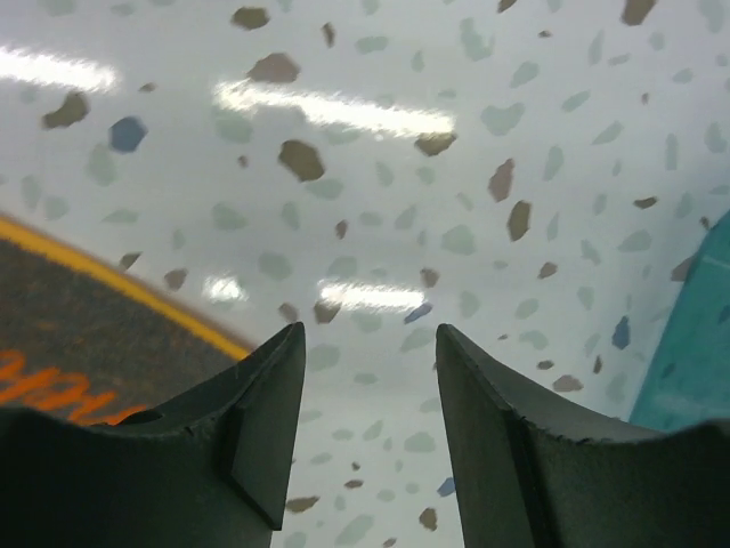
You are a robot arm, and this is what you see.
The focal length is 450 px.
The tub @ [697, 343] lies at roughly 25.8cm from the camera.
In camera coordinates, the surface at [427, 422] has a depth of 25.6cm.
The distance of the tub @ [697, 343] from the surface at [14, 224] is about 34.8cm.
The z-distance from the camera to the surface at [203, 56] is 17.8cm.
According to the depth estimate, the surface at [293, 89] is 18.8cm from the camera.
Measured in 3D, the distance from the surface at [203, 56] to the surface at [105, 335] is 12.8cm.
